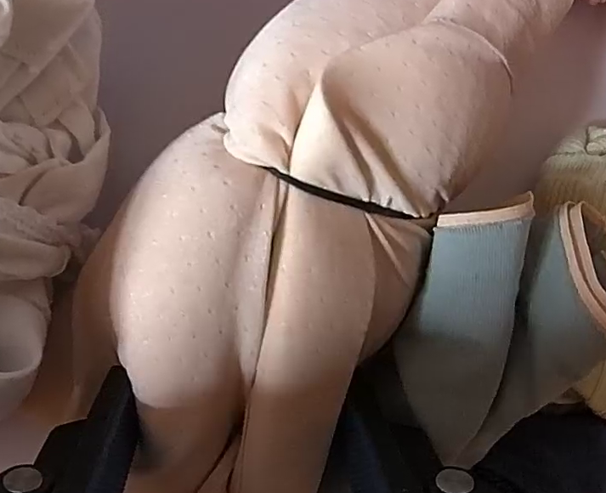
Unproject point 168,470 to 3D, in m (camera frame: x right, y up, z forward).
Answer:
(-0.028, -0.049, 0.103)

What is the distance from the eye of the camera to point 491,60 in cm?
10.4

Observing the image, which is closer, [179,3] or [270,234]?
[270,234]

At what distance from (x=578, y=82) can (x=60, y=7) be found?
18.5 cm

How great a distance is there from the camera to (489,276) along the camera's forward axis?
0.347 feet

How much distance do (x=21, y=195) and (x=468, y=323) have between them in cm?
10.2

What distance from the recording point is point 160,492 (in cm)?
10.4

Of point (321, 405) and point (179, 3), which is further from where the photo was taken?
point (179, 3)

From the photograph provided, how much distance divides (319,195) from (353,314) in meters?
0.025

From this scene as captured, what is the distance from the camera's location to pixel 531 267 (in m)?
0.113

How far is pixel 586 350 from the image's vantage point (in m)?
0.108

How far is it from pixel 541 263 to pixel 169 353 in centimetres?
8.4

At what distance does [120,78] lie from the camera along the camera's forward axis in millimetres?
152

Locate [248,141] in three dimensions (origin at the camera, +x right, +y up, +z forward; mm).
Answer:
(-11, 21, 102)

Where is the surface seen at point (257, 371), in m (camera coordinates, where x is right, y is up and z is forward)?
(-0.009, -0.025, 0.102)

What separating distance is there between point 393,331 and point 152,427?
0.184 ft

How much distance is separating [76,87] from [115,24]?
0.168 ft

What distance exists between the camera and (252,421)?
0.104 metres

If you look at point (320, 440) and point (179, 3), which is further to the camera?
point (179, 3)

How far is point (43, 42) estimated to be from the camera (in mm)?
102

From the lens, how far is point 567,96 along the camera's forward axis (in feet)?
0.593
